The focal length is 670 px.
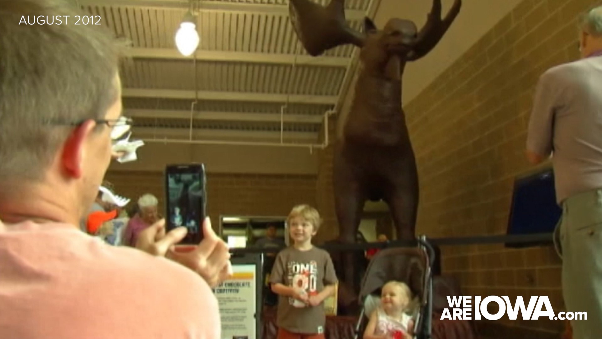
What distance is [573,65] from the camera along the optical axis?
234cm

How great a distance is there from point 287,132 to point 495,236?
7733 mm

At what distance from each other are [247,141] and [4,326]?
33.3 ft

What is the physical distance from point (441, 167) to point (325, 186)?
3.63 metres

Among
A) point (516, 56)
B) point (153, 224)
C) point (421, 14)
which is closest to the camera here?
point (153, 224)

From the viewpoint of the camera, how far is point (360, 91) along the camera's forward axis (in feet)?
15.6

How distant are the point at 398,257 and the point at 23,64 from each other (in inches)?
123

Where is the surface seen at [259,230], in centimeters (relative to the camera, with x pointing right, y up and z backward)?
(-66, -98, -1078)

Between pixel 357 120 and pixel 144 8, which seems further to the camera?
pixel 144 8

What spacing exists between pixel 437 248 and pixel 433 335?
4.25 ft

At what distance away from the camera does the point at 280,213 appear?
1088cm

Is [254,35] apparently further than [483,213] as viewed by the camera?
Yes

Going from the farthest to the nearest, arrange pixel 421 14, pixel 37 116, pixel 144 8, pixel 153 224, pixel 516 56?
pixel 144 8 > pixel 421 14 > pixel 516 56 > pixel 153 224 > pixel 37 116

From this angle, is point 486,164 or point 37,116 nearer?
point 37,116

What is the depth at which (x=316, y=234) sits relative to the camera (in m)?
9.44

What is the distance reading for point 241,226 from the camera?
1077 centimetres

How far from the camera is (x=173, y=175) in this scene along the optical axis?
4.03 ft

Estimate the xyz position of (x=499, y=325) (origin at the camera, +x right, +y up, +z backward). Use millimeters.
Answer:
(1460, -1149, -4949)

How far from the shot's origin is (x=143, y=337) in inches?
27.3

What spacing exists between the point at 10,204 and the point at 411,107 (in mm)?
6459

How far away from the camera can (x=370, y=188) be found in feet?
15.9

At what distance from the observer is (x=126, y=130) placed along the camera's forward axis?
0.97 metres

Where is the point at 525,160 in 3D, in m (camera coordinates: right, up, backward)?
(1.50, 0.06, -4.50)
